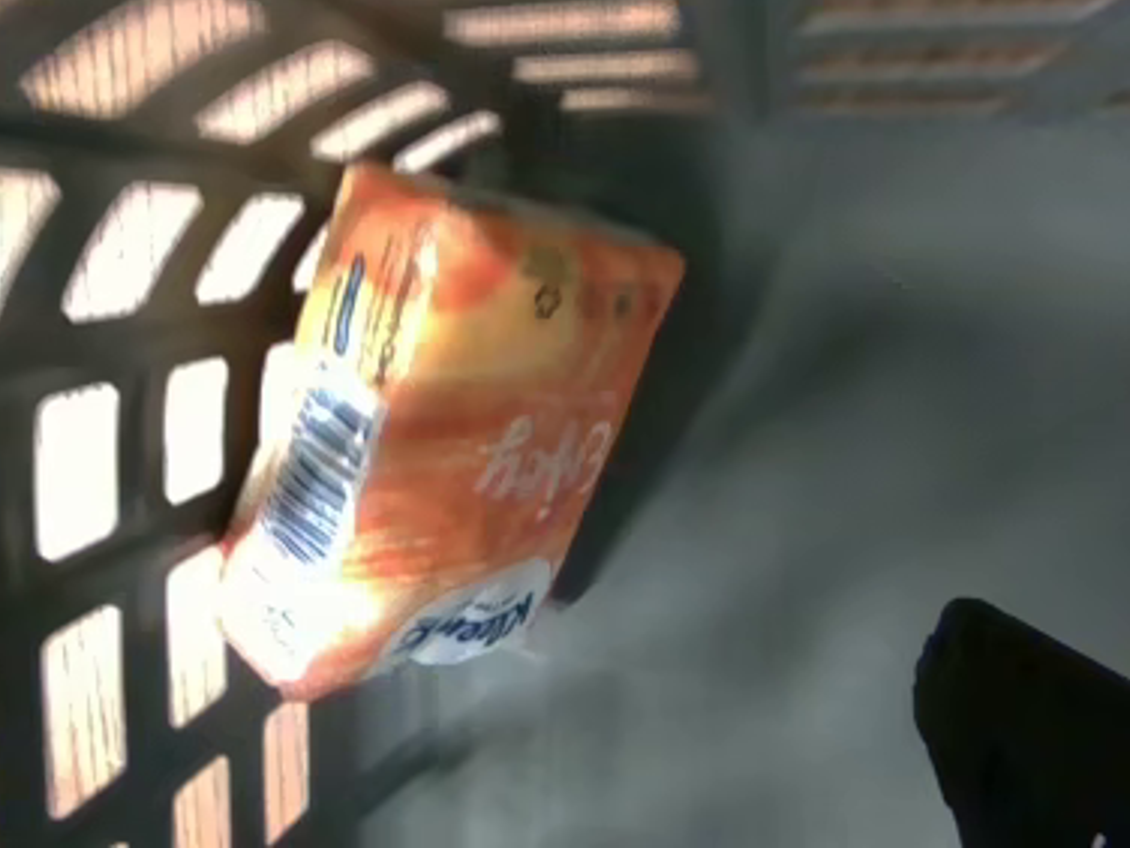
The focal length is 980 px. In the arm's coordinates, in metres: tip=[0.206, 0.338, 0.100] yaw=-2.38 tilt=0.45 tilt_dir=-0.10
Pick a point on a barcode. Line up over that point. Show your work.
Barcode: at (335, 428)
Where the gripper would land: (538, 505)
Error right in the picture ≈ -0.025 m
Error up in the picture ≈ 0.013 m
Picture right, in the arm's axes = (cos(yaw), sin(yaw)) = (cos(-2.38), sin(-2.38)) = (-0.724, -0.690)
Picture up, in the arm's axes = (-sin(yaw), cos(yaw)) = (0.690, -0.724)
Move = error right · picture right + error up · picture up = -0.025 · (-0.724, -0.690) + 0.013 · (0.690, -0.724) = (0.027, 0.008) m
New position = tip + move = (0.206, 0.338) + (0.027, 0.008) = (0.233, 0.346) m
Length of the move = √(0.027² + 0.008²) = 0.028 m
Lined up already (within 0.02 m)? 0.028 ≥ 0.02, so no
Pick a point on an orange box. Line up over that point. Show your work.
Orange box: at (488, 302)
Where the gripper would land: (538, 505)
Error right in the picture ≈ -0.004 m
Error up in the picture ≈ 0.030 m
Picture right, in the arm's axes = (cos(yaw), sin(yaw)) = (cos(-2.38), sin(-2.38)) = (-0.724, -0.690)
Picture up, in the arm's axes = (-sin(yaw), cos(yaw)) = (0.690, -0.724)
Move = error right · picture right + error up · picture up = -0.004 · (-0.724, -0.690) + 0.030 · (0.690, -0.724) = (0.024, -0.019) m
New position = tip + move = (0.206, 0.338) + (0.024, -0.019) = (0.230, 0.319) m
Length of the move = √(0.024² + (-0.019)²) = 0.031 m
Lined up already (within 0.02 m)? 0.031 ≥ 0.02, so no
